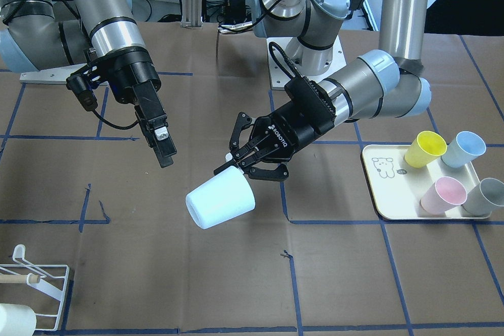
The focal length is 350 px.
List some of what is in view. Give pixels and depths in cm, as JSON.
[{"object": "pink cup", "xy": [447, 193], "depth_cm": 88.0}, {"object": "black power adapter", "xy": [237, 10], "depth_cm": 221.8}, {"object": "grey cup", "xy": [490, 195], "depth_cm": 88.2}]
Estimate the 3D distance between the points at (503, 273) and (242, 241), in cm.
61.5
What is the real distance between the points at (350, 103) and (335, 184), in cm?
41.9
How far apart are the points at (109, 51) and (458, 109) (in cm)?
105.2
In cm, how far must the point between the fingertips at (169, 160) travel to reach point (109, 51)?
18.1
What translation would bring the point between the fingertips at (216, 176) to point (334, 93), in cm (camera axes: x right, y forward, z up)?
17.5, -2.2, 12.3
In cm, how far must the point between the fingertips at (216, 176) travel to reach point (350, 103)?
23.3
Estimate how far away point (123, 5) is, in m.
0.539
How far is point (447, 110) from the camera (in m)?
1.074
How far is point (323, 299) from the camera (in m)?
0.780
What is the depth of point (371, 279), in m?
0.803
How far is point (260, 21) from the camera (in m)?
0.932
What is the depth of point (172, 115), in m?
1.006
